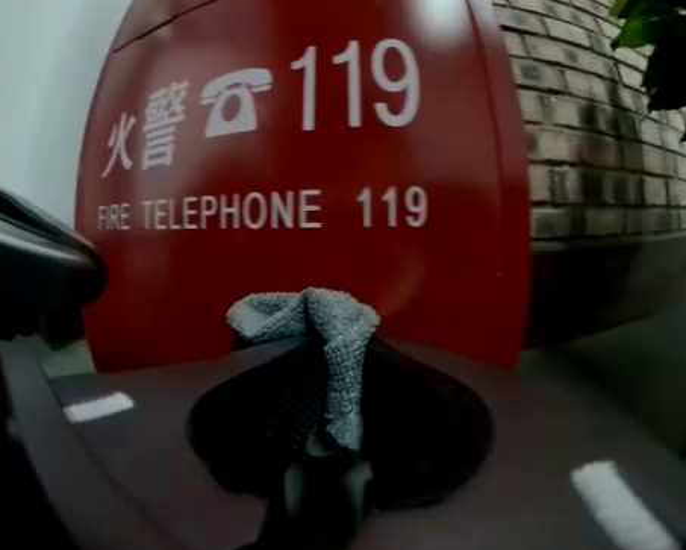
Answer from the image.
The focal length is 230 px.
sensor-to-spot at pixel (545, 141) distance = 23 cm
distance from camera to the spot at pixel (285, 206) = 11 cm
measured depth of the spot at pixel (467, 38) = 7 cm
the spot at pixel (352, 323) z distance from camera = 10 cm
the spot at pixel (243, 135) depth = 10 cm
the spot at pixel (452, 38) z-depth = 7 cm
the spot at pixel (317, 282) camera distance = 11 cm
